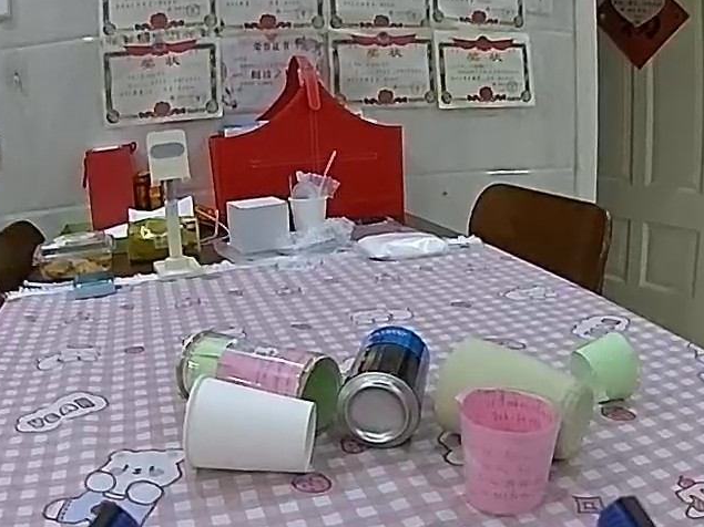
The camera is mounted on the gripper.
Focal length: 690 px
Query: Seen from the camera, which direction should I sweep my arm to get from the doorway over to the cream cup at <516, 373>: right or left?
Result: left
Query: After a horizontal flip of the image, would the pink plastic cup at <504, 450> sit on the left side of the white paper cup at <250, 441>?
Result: yes
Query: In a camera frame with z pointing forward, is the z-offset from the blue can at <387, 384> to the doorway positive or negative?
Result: positive
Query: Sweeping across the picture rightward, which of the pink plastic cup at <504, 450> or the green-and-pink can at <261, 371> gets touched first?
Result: the green-and-pink can
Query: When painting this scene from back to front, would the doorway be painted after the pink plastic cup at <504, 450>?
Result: no
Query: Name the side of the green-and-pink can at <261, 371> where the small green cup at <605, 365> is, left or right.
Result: right
